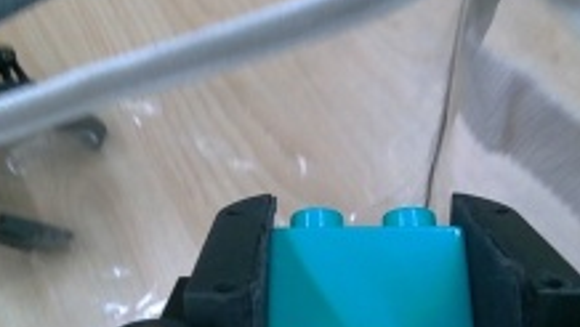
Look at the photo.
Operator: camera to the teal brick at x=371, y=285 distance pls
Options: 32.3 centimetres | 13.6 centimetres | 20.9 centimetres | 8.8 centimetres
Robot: 8.8 centimetres
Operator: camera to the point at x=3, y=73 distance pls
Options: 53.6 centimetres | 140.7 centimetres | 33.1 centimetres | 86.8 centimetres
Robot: 33.1 centimetres
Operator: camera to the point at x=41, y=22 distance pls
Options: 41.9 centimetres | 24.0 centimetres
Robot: 41.9 centimetres
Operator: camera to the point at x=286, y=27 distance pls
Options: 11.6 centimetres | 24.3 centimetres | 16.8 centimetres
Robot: 11.6 centimetres
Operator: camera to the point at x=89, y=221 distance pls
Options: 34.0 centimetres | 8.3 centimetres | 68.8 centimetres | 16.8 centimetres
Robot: 34.0 centimetres
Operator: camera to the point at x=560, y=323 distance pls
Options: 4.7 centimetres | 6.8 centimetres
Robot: 6.8 centimetres
